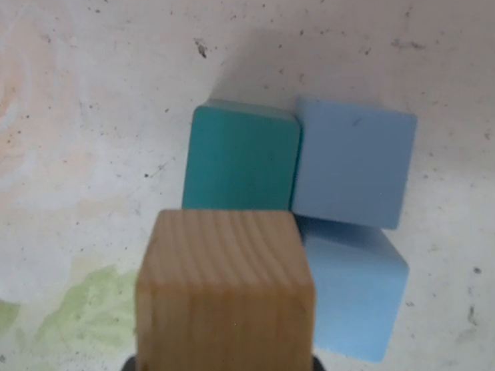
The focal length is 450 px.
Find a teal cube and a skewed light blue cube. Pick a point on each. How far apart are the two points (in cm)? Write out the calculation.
Teal cube: pixel (245, 139), depth ≈ 12.3 cm
Skewed light blue cube: pixel (352, 256), depth ≈ 12.5 cm
Offset across the image ≈ 4.3 cm
Depth offset = 12.5 - 12.3 = 0.2 cm
Total distance = sqrt(offset across the image^2 + depth offset^2) = sqrt(4.3^2 + 0.2^2) = 4.3 cm
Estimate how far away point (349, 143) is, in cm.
12.1
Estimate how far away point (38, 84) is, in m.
0.16
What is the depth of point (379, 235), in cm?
13.2
